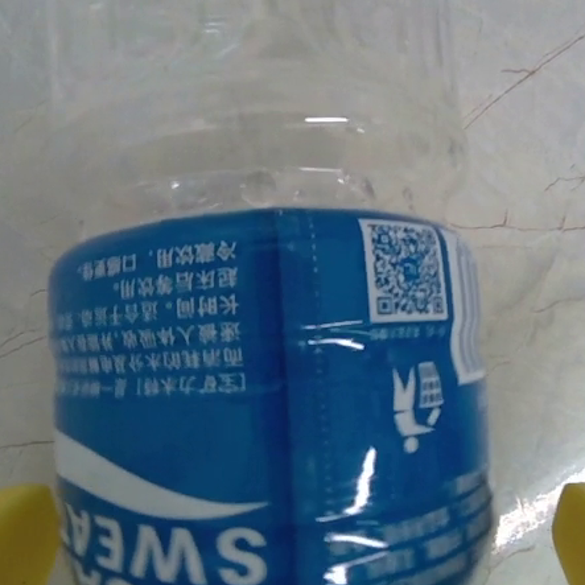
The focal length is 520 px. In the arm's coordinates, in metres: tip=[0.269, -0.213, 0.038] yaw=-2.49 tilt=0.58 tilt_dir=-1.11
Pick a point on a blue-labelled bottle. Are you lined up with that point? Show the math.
Blue-labelled bottle: at (272, 439)
Spot straight below the gripper: (305, 512)
Error right in the image ≈ -0.007 m
Error up in the image ≈ 0.017 m
Image right, in the arm's axes = (cos(yaw), sin(yaw)) = (cos(-2.49), sin(-2.49)) = (-0.795, -0.606)
Image up, in the arm's axes = (-sin(yaw), cos(yaw)) = (0.606, -0.795)
Move = error right × image right + error up × image up = -0.007 × (-0.795, -0.606) + 0.017 × (0.606, -0.795) = (0.016, -0.009) m
New position = tip + move = (0.269, -0.213) + (0.016, -0.009) = (0.285, -0.222) m
Distance to move = √(0.016² + (-0.009)²) = 0.018 m
Lined up (within 0.02 m)? 0.018 < 0.02, so yes
